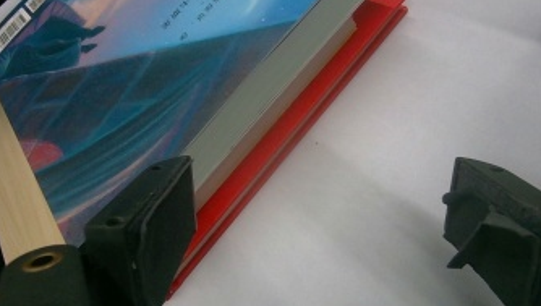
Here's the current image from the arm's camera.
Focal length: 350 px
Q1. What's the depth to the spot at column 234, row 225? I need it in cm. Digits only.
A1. 15.6

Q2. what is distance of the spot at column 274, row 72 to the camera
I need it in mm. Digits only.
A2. 135

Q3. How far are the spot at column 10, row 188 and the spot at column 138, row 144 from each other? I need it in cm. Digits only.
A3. 20.9

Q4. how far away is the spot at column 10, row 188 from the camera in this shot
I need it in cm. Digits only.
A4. 28.2

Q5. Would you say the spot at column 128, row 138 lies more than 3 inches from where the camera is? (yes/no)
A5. yes

